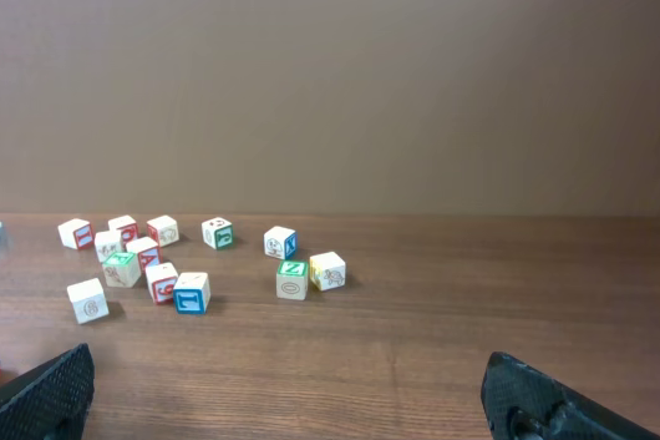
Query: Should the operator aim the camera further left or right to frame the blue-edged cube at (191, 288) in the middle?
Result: left
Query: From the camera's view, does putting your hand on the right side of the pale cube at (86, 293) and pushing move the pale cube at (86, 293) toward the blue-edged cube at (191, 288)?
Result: no
